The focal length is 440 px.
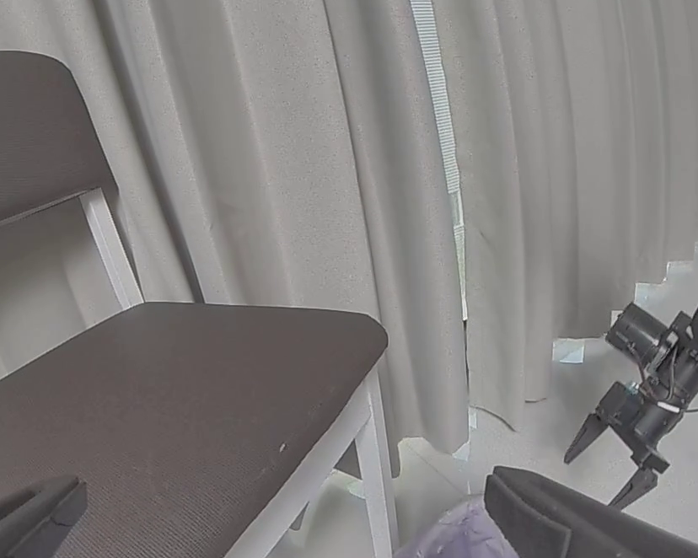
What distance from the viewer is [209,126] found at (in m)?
0.48

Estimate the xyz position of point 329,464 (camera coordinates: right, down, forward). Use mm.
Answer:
(-13, 153, 346)

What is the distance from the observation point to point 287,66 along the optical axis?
520mm

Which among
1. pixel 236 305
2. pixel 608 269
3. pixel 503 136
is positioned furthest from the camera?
pixel 608 269

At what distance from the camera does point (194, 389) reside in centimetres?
31.9

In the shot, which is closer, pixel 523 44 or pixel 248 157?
pixel 248 157

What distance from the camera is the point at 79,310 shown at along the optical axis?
1.912ft

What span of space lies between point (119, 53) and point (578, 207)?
0.92 meters

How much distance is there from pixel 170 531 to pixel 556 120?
0.95m

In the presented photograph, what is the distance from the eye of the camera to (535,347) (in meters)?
0.83

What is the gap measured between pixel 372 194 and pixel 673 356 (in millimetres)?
442

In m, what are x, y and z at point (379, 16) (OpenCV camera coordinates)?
(0.050, -0.346, 0.529)

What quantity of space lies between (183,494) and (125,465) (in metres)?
0.05

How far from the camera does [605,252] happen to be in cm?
94.7

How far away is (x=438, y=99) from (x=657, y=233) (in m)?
0.88

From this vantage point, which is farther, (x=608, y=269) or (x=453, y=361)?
(x=608, y=269)

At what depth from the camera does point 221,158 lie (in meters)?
0.51

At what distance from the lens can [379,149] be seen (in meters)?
0.62

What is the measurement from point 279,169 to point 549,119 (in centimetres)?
60.0

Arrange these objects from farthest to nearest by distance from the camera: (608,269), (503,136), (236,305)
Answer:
(608,269)
(503,136)
(236,305)

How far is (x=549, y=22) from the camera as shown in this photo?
0.77 m

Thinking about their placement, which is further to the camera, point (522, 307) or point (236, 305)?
point (522, 307)

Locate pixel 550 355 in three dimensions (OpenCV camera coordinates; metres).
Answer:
(0.394, 0.148, 0.828)
